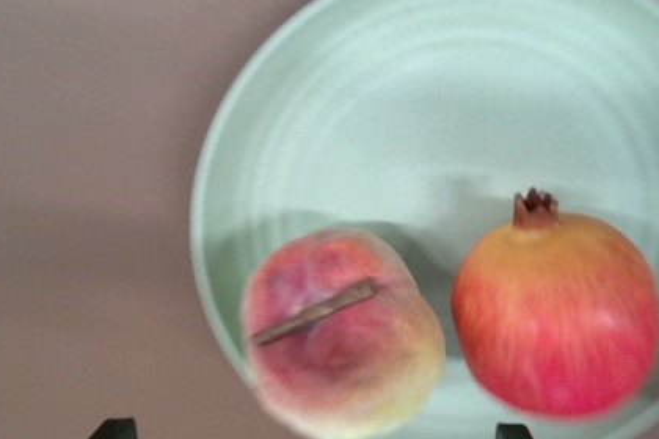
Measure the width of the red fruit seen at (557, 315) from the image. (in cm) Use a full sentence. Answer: A grasp on the red fruit seen at (557, 315) requires a jaw opening of about 7.7cm.
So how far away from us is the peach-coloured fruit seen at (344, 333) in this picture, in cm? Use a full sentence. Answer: The peach-coloured fruit seen at (344, 333) is at a depth of 21.2cm.
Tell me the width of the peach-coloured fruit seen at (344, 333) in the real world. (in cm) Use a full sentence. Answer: The real width of the peach-coloured fruit seen at (344, 333) is roughly 6.8cm.
